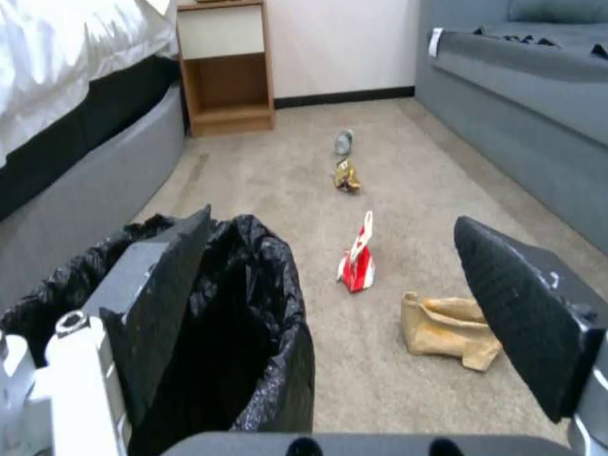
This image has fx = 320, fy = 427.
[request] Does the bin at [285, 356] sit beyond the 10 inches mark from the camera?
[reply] No.
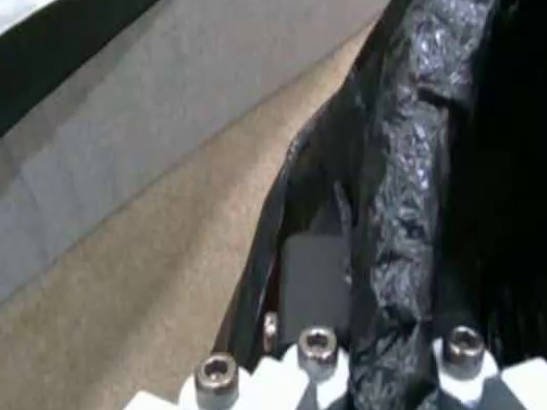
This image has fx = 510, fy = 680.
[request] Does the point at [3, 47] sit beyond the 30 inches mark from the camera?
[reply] No.
